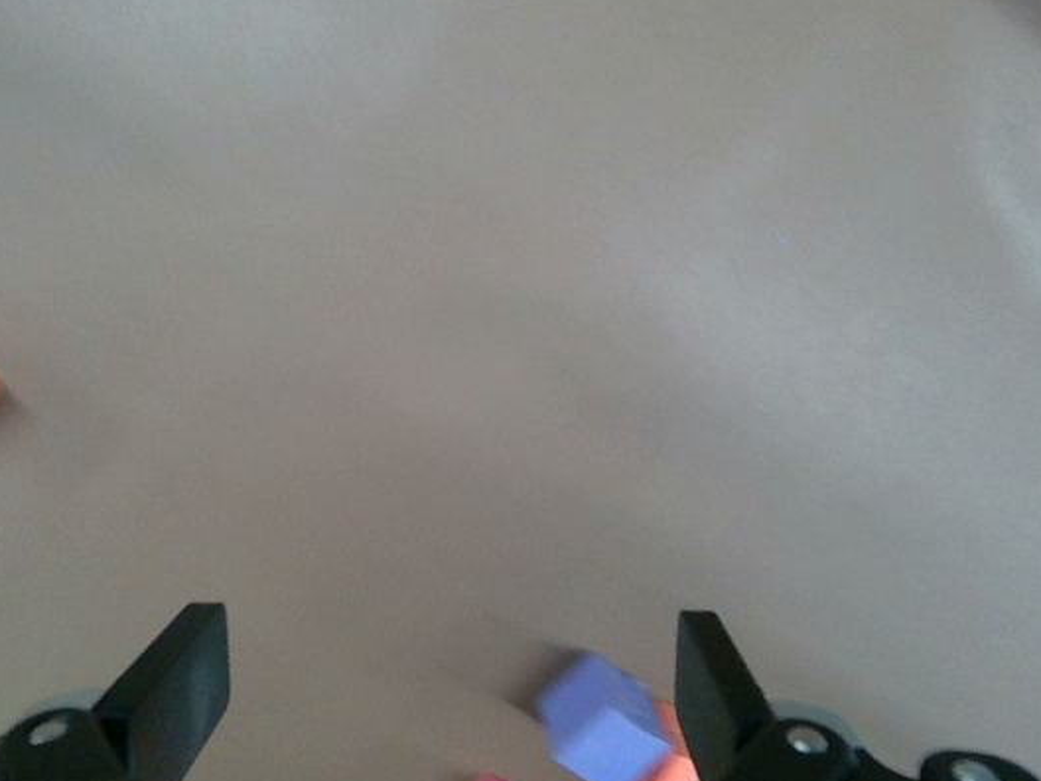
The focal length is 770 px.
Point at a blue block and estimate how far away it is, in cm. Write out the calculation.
Location: (606, 732)
Endpoints: (558, 680), (650, 772)
Size in pixels = √((650 − 558)² + (772 − 680)²) = 130 px
Physical size ≈ 9.0 cm
Distance = focal length × physical size / size in pixels = 770 × 9.0 / 130 = 53.3 cm
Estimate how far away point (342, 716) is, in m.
0.575
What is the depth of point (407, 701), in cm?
57.7
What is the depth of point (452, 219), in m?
0.486
